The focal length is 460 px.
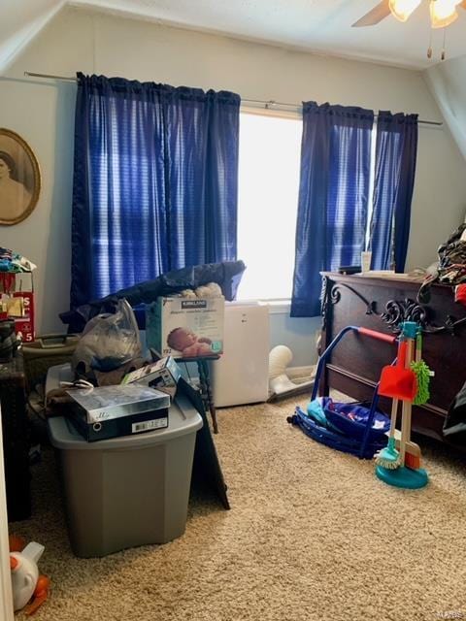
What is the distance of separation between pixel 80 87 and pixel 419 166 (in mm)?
2707

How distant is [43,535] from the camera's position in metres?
1.68

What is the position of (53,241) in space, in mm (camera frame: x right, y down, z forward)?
(-1122, -435, 2863)

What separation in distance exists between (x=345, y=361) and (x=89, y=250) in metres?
1.68

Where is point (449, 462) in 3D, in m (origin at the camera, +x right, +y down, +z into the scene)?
(1.07, 0.75, 2.25)

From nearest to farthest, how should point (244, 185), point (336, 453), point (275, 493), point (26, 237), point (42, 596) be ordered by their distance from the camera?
point (42, 596) < point (275, 493) < point (336, 453) < point (26, 237) < point (244, 185)

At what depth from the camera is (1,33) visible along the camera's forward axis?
6.61ft

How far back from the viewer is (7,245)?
2.78m

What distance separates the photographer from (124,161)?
283 centimetres

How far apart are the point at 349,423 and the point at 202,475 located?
2.78 ft

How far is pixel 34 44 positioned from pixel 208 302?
182cm

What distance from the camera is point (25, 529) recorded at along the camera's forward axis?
1709 mm

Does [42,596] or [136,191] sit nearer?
[42,596]

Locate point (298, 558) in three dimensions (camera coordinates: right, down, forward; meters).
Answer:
(0.23, 0.86, 1.58)

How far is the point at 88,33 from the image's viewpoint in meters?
2.75

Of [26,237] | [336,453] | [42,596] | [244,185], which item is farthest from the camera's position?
[244,185]

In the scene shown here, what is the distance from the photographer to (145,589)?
4.71 ft

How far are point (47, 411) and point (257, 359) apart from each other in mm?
1562

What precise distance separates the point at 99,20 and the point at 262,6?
987 mm

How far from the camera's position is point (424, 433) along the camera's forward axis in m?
2.20

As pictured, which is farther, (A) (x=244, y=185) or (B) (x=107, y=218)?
(A) (x=244, y=185)

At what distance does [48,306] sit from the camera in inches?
115
